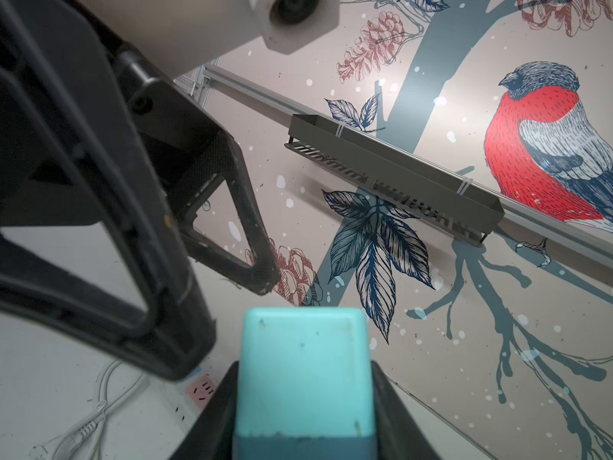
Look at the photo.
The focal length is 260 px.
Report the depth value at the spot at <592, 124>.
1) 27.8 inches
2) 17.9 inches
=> 2
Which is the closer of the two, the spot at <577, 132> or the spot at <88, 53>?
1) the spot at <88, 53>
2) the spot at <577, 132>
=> 1
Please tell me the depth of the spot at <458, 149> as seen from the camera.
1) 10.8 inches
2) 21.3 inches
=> 2
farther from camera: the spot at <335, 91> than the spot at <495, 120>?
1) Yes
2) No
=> 1
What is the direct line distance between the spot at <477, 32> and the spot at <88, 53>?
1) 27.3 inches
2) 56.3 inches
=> 1
